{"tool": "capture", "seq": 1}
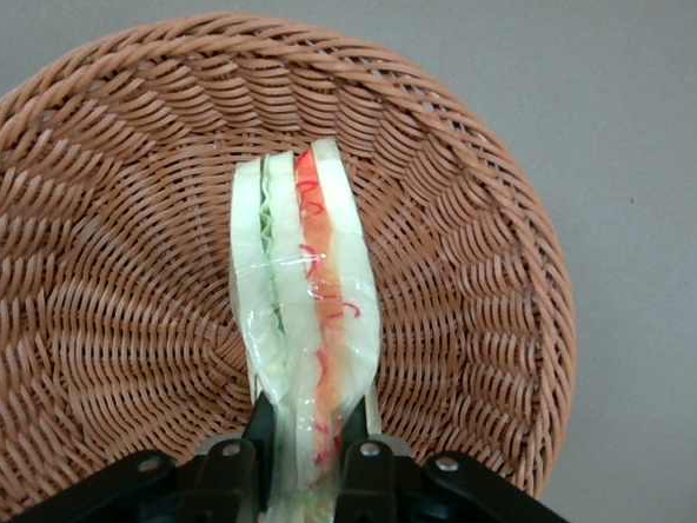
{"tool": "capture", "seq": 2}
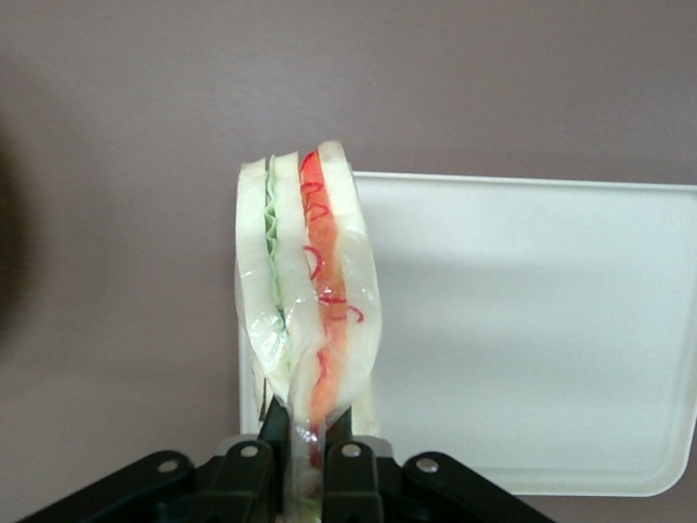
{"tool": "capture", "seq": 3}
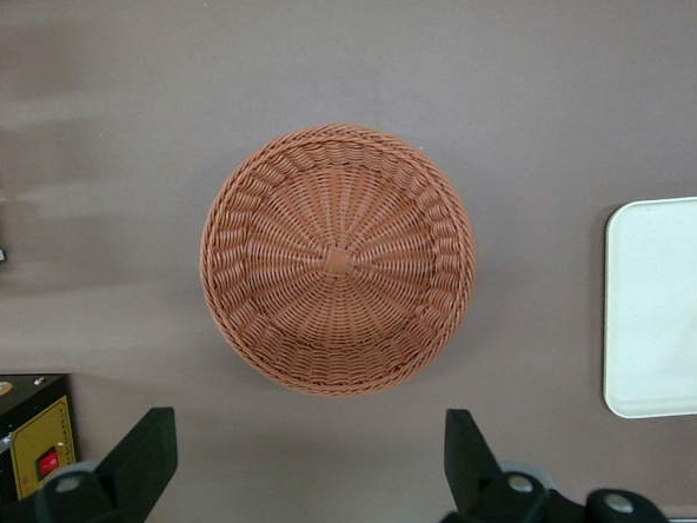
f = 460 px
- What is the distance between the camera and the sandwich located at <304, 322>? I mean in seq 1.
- 15.3 cm
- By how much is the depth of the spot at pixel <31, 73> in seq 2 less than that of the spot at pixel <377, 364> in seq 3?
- 19.5 cm
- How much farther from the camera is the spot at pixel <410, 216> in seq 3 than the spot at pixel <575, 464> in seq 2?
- 12.4 cm
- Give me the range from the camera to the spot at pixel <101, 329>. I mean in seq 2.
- 36.4 cm
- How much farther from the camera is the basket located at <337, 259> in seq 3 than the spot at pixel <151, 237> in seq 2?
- 17.3 cm
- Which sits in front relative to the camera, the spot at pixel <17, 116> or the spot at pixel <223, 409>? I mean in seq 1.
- the spot at pixel <17, 116>
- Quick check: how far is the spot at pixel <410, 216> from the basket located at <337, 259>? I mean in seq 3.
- 9.6 cm
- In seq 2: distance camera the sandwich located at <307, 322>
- 14.3 cm
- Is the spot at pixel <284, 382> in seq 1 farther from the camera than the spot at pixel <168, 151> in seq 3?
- no
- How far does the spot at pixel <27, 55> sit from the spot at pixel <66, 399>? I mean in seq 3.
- 40.3 cm
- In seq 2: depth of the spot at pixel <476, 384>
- 37.7 cm
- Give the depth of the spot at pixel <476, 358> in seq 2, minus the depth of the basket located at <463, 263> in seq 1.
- 14.5 cm
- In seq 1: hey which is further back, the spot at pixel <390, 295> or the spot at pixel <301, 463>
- the spot at pixel <390, 295>
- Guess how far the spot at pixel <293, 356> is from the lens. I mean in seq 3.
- 53.1 cm
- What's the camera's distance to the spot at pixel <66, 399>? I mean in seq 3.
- 55.8 cm
